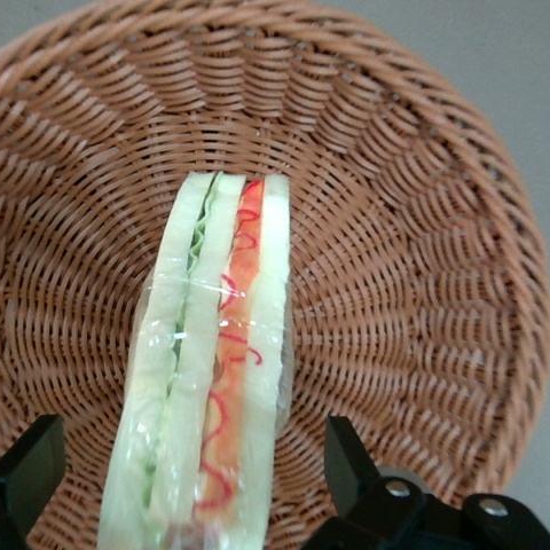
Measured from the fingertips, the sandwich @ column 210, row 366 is 3.1 centimeters away.
